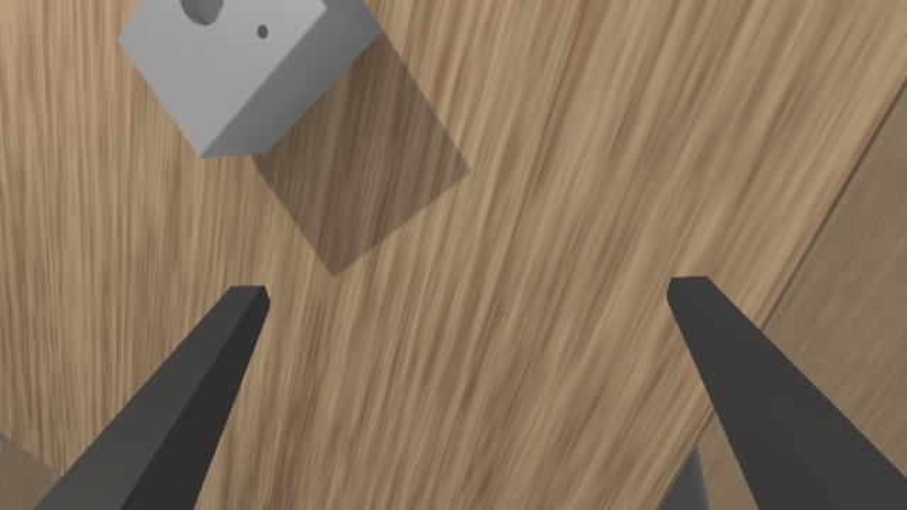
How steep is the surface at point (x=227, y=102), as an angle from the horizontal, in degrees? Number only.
0
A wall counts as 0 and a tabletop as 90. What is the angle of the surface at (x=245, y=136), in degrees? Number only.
0
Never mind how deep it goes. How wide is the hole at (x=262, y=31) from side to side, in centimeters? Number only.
0.4
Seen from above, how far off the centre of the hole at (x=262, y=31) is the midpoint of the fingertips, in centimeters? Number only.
10.2
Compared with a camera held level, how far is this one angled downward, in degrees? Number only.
65
